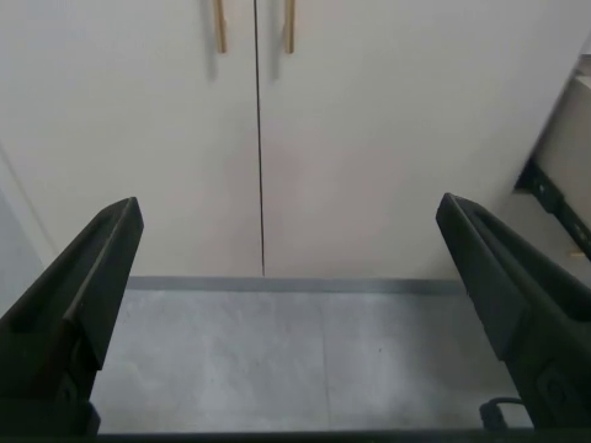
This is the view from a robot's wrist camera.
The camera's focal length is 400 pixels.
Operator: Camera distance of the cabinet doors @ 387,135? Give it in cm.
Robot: 60.7
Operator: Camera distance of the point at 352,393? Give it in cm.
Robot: 77.3
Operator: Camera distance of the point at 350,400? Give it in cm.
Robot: 76.2
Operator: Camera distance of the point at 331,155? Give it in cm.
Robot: 62.9
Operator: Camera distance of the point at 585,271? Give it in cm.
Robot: 81.2
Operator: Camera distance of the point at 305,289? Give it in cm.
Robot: 95.9
